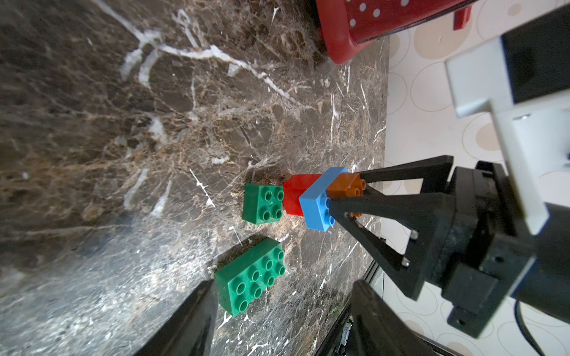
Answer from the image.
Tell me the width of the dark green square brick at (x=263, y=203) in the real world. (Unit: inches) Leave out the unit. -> 1.4
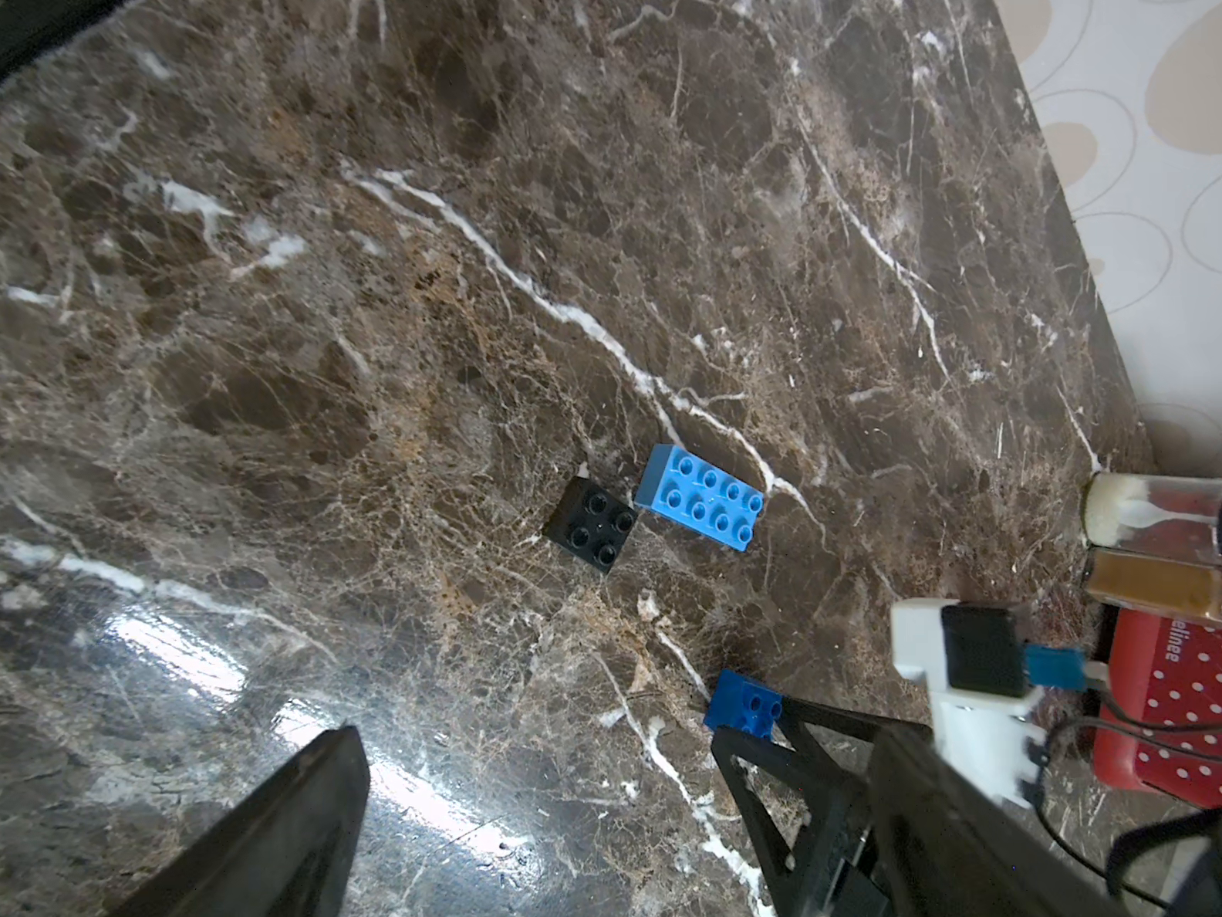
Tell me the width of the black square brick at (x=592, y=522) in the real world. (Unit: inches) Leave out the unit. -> 1.4
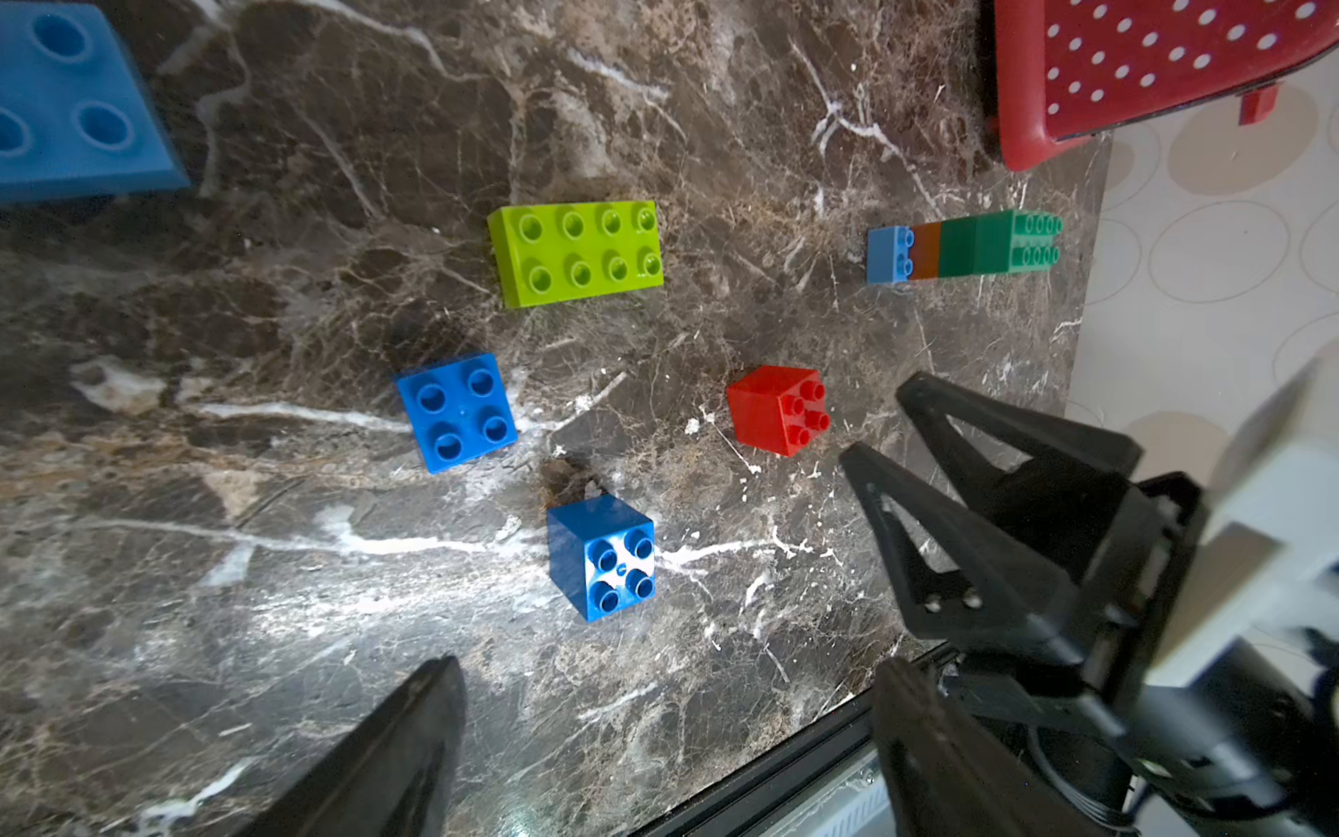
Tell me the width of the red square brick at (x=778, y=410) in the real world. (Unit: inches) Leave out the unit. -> 1.9
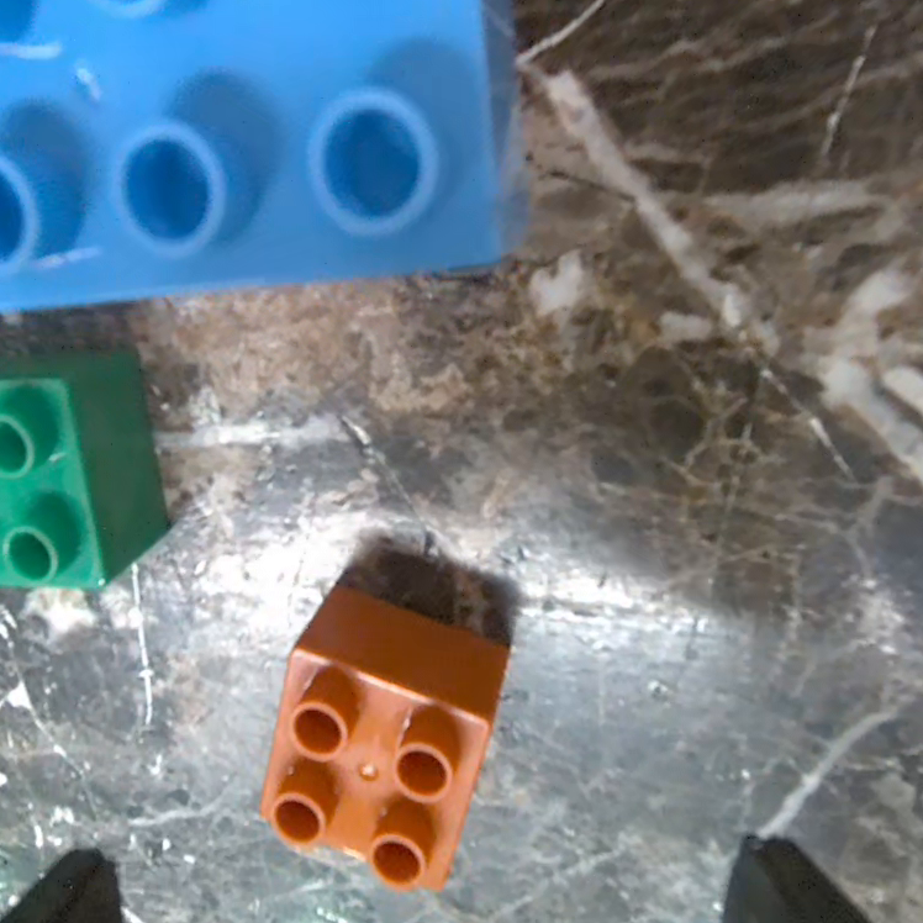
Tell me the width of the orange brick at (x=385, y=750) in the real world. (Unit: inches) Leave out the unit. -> 1.2
